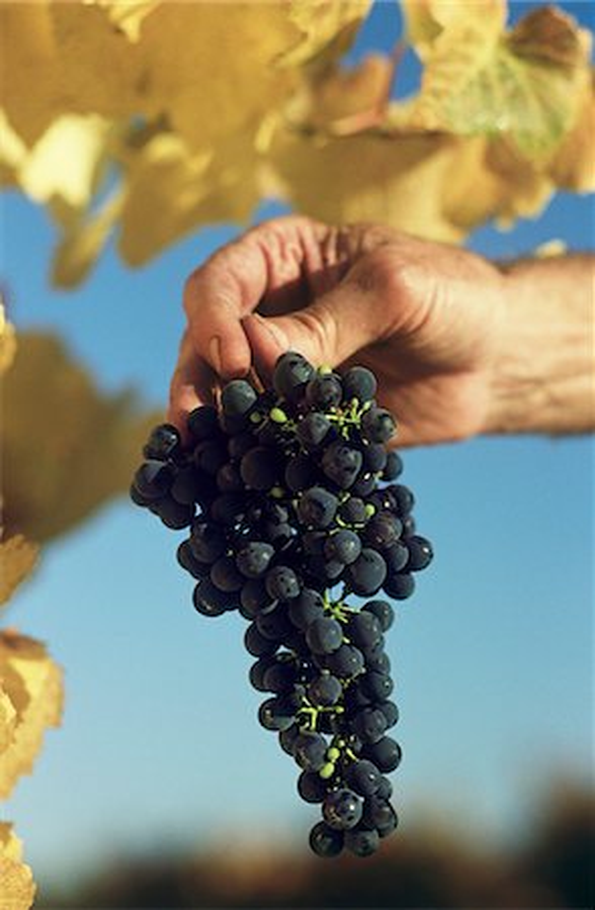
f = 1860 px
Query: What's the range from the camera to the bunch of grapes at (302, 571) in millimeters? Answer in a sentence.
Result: The photo places the bunch of grapes at (302, 571) at a depth of 688 mm.
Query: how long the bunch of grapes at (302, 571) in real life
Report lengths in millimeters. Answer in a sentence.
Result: The longest visible dimension of the bunch of grapes at (302, 571) is 185 mm.
